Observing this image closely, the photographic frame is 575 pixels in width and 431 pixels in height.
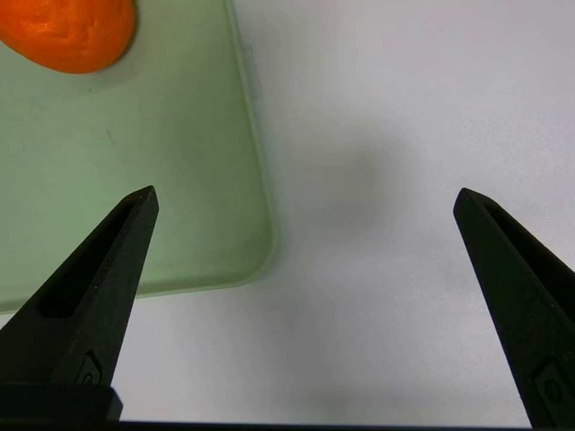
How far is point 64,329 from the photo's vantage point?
0.224ft

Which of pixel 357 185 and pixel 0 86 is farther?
pixel 0 86

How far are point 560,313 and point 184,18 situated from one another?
0.25m

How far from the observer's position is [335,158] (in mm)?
230

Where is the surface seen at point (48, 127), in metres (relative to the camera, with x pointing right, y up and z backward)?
(-0.175, 0.065, -0.276)

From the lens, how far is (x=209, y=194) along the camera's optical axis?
252 mm

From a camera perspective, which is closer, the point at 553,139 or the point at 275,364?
the point at 553,139

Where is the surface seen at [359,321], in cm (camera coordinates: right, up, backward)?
(4.4, -6.5, -23.9)

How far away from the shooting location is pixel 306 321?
0.811 ft

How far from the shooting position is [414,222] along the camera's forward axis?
0.22 m

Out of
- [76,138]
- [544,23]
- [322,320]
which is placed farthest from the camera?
[76,138]

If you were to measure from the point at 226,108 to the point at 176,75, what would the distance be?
4.1cm

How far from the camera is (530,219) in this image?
8.23 inches

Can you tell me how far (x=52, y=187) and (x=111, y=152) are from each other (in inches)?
2.34

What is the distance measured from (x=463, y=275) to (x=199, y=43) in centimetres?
20.9

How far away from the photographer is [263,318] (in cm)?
25.4

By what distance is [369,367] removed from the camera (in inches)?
9.48

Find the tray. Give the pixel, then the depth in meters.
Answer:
[64, 210], 0.282 meters
